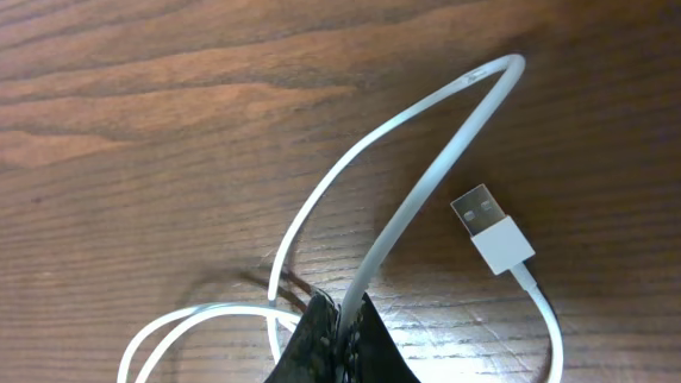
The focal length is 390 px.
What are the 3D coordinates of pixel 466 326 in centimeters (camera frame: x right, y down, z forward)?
(4.0, 4.3, 12.4)

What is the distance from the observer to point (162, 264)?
160 millimetres

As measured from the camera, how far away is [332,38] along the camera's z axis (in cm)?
13.8

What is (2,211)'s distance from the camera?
0.189 metres

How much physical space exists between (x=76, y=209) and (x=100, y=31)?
0.082m

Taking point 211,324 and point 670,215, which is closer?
point 670,215

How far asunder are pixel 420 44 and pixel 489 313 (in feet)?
0.295

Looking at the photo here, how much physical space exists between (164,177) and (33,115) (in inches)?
3.35

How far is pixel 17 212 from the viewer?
18.6 cm

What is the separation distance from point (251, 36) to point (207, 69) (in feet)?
0.075

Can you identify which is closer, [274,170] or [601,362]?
[601,362]

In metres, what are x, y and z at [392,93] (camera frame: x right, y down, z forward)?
(0.018, -0.033, 0.132)

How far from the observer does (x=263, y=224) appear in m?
0.146

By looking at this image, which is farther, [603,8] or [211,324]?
[211,324]

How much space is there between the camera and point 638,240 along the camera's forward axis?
11.1 cm

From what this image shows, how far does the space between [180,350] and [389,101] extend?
5.08 inches

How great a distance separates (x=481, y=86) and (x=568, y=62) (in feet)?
0.082

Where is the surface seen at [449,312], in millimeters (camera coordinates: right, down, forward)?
(35, 39, 126)

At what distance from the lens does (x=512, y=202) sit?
0.396ft

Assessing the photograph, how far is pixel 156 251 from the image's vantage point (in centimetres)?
16.1

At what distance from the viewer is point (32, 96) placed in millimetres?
183
